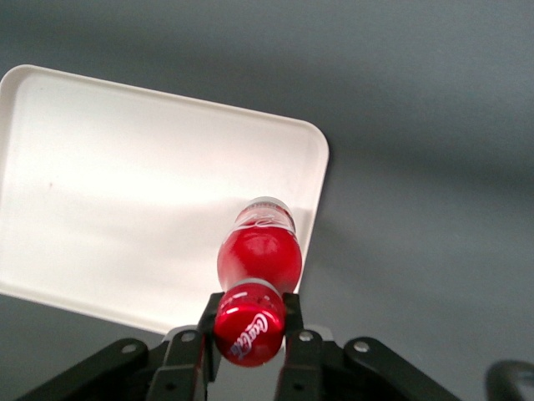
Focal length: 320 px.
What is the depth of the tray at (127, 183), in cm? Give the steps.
Physical size ≈ 27.2 cm
Opposite edges: (123, 323), (169, 95)
Size in pixels = √((169 − 123)² + (323 − 95)²) = 233 px
Distance from the camera = focal length × physical size / size in pixels = 320 × 27.2 / 233 = 37.4 cm
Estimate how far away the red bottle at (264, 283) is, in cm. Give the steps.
Physical size ≈ 4.1 cm
Opposite edges: (218, 270), (291, 291)
Size in pixels = √((291 − 218)² + (291 − 270)²) = 76 px
Distance from the camera = focal length × physical size / size in pixels = 320 × 4.1 / 76 = 17.3 cm
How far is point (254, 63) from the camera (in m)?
0.353
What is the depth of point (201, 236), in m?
0.367
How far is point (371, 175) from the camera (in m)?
0.353
